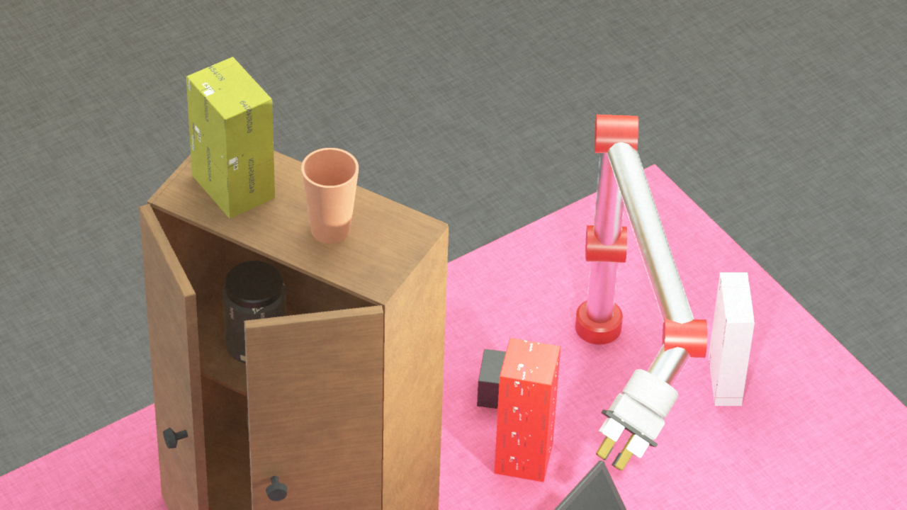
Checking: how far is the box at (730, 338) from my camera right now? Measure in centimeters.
About 390 centimeters

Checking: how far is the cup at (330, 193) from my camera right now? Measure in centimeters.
About 334 centimeters

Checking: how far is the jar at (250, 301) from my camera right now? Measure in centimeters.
About 356 centimeters

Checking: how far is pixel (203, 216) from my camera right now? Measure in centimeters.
About 344 centimeters

